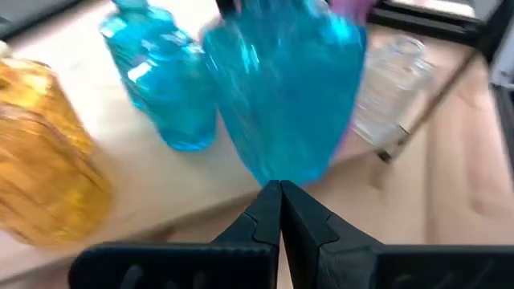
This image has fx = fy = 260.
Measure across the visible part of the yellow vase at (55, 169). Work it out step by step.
Physical size ≈ 12.3 cm
Edges: (55, 75), (55, 245)
Apparent size = 245 − 75 = 170 px
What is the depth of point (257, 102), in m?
0.127
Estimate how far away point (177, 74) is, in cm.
18.4
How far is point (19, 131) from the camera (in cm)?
13.9
